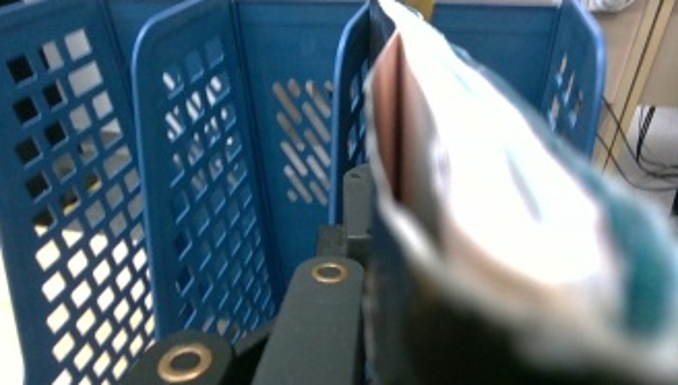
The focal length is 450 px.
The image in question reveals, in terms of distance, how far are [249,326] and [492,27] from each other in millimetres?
238

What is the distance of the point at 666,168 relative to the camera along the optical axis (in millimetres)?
1483

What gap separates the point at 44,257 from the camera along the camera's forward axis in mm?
247

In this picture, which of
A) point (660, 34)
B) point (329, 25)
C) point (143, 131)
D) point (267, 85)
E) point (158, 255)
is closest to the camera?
point (143, 131)

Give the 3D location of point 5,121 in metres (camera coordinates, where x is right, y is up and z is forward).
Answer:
(-0.156, 0.033, 0.211)

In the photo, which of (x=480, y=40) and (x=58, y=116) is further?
(x=58, y=116)

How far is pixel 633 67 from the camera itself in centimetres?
118.4

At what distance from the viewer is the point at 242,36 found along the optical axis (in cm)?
24.3

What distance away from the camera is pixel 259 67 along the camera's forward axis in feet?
0.827

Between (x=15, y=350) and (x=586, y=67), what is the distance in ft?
1.508

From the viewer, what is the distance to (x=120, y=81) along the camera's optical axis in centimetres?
27.5

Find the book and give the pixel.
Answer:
[513,224]

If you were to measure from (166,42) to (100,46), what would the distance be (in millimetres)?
96

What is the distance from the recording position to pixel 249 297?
30.4 centimetres

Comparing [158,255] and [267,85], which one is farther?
[267,85]

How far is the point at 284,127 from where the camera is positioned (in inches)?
10.75

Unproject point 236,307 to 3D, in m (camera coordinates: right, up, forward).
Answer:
(-0.064, -0.072, 0.289)

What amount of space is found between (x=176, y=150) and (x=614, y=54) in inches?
51.87
